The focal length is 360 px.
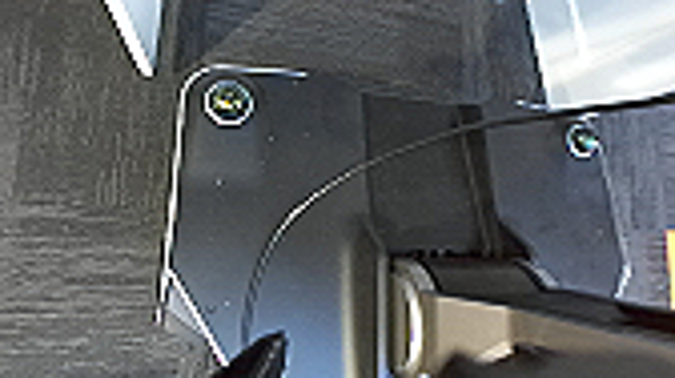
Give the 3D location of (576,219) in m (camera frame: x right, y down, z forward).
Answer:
(0.363, 0.030, 0.534)

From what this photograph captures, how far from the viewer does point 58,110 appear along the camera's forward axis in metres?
0.60

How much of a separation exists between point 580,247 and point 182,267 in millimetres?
539

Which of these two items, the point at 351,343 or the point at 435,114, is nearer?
the point at 351,343

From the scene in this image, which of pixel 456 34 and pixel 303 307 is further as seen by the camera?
pixel 456 34

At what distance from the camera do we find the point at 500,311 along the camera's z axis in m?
0.26

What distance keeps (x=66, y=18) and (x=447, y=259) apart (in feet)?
2.40

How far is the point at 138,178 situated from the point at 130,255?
0.13m

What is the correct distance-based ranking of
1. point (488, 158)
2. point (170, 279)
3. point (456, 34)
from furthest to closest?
point (456, 34)
point (488, 158)
point (170, 279)

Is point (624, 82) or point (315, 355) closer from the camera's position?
point (315, 355)

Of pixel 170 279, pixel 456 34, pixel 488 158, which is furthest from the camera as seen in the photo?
pixel 456 34

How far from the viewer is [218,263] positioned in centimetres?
37.8

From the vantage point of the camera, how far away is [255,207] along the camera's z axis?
1.321ft

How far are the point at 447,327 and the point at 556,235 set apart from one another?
0.31 meters

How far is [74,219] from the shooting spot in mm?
591

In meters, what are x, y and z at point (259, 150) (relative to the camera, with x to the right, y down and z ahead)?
(-0.086, -0.056, 0.419)

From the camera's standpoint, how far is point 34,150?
585 mm

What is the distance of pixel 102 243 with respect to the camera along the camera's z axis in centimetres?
59.9

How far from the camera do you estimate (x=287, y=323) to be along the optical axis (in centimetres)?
38.1

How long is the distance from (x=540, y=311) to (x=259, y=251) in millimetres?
268

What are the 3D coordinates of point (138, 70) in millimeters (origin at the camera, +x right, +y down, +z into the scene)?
(-348, -231, 643)

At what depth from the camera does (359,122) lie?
46.8 cm

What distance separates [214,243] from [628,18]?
0.73 metres
